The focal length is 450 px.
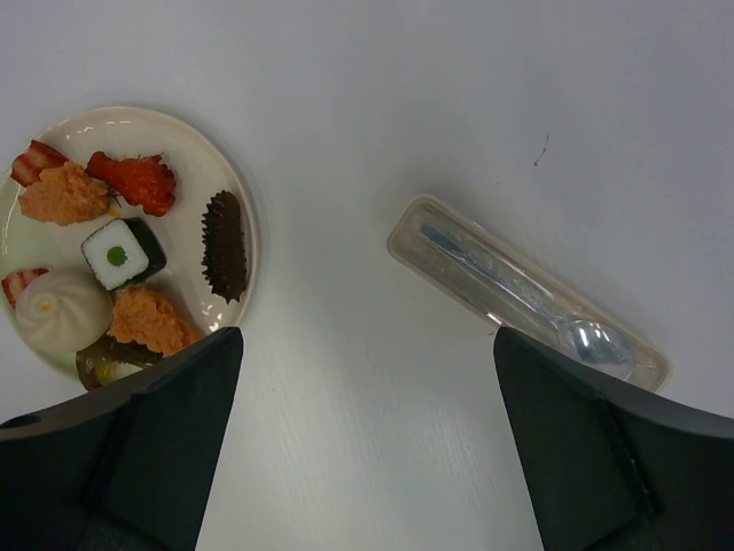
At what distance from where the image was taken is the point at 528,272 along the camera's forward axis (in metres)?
0.31

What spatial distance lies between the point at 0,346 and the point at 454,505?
37.5cm

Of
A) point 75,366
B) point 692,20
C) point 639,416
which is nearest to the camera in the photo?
point 639,416

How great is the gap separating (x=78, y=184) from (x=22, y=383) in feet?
0.58

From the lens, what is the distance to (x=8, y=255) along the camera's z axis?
1.122 ft

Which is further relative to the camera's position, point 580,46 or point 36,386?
point 36,386

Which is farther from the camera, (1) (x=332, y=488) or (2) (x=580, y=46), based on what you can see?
(1) (x=332, y=488)

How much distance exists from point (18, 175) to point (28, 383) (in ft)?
0.54

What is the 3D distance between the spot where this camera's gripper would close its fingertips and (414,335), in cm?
17.8

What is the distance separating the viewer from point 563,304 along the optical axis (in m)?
0.31

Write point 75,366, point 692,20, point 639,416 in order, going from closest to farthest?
point 639,416, point 692,20, point 75,366

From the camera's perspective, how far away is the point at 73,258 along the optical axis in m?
0.34

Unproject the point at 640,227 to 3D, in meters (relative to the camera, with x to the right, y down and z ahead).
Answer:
(0.184, -0.036, 0.304)

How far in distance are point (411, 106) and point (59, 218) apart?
0.26 m

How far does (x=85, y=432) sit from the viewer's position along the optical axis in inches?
2.78

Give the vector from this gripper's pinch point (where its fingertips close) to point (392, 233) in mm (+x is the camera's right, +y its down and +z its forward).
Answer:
(17, -52, 168)

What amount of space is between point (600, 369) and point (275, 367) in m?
0.23

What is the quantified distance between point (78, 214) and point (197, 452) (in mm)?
265

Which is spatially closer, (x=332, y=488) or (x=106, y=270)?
(x=106, y=270)

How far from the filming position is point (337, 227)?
0.32 metres

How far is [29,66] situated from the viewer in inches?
13.39

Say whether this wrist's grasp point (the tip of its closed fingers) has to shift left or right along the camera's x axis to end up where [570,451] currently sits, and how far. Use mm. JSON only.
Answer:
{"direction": "right", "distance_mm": 44}

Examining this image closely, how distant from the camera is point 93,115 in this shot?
32.7 cm

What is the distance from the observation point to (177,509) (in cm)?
10.2

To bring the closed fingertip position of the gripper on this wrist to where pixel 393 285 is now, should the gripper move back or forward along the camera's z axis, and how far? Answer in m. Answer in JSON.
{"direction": "forward", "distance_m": 0.173}

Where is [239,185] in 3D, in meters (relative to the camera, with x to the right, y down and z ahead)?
(-0.094, -0.067, 0.316)

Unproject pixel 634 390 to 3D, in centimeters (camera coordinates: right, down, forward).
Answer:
(5.3, 2.2, 9.0)
